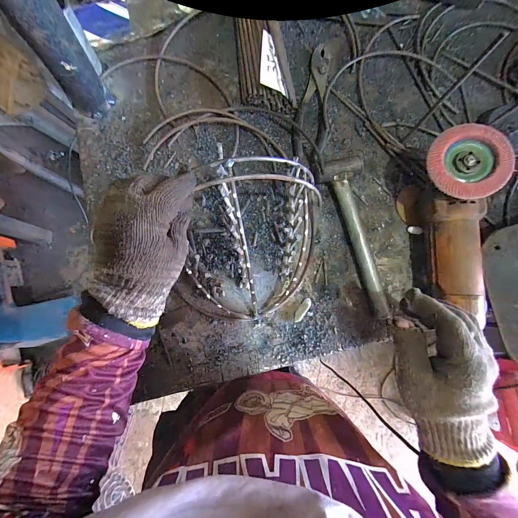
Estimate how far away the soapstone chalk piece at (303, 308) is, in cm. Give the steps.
Edges: (309, 298), (294, 323)
True size across the view ~ 4.3 cm
Size in the image = sqrt((309 - 294)**2 + (323 - 298)**2) = 29 px
Focal length ~ 270 px
Distance = focal length * true size / size in the image = 270 * 4.3 / 29 = 40.0 cm
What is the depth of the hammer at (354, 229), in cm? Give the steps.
Edges: (351, 156), (382, 320)
True size across the view ~ 24.7 cm
Size in the image = sqrt((382 - 351)**2 + (320 - 156)**2) = 167 px
Distance = focal length * true size / size in the image = 270 * 24.7 / 167 = 39.9 cm
